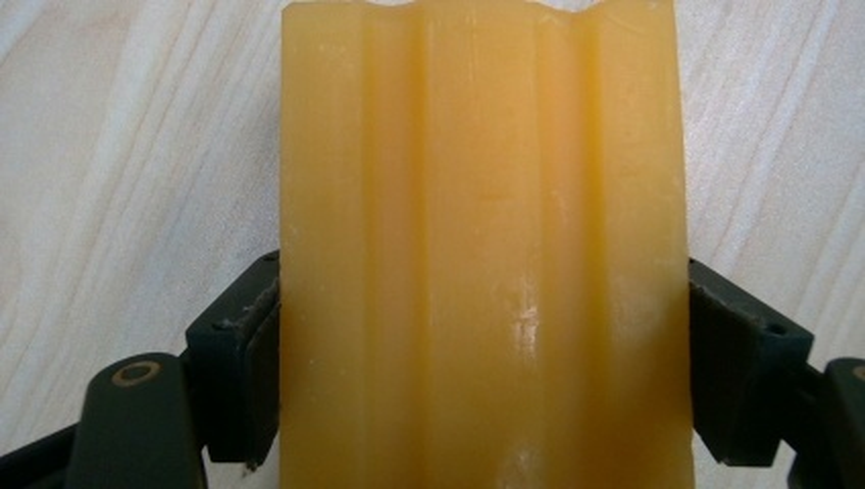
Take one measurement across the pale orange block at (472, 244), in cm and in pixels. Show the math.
True size: about 6.6 cm
Edges: (282, 244), (684, 244)
Size in the image = 684 - 282 = 402 px
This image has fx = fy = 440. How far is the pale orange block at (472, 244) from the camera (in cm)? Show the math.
Depth = focal length * true size / size in the image = 440 * 6.6 / 402 = 7.2 cm
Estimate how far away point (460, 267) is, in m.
0.071
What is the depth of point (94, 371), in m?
0.105
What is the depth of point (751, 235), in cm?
10.7
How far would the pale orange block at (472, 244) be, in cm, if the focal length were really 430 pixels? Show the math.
Depth = focal length * true size / size in the image = 430 * 6.6 / 402 = 7.1 cm
